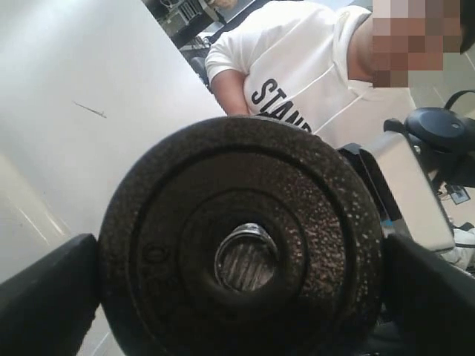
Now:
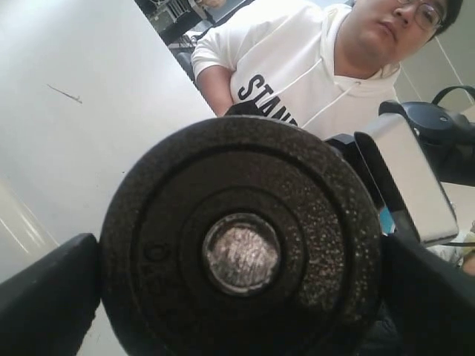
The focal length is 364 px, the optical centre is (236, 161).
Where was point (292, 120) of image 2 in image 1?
[305, 124]
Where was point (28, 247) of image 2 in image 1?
hidden
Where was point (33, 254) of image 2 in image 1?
hidden
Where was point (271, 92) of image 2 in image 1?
[284, 96]
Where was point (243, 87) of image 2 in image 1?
[256, 92]
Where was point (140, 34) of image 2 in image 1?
[156, 43]
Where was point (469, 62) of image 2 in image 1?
out of view
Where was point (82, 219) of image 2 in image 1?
hidden
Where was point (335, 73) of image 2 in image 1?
[349, 78]
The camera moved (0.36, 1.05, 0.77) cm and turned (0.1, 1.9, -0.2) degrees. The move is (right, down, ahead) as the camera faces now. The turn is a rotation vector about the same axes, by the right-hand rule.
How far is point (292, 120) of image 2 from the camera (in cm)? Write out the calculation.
Match in image 1: (305, 124)
Lens distortion: small
Without the rotation = (305, 124) rotated by (-0.1, -1.9, 0.2) degrees = (293, 125)
Disparity in y = 125 − 120 = 5 px, too small to triangulate
Depth ≈ 78.3 cm
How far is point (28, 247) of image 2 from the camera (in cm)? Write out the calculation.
Match in image 1: hidden, so can't triangulate
Depth ≈ 22.4 cm
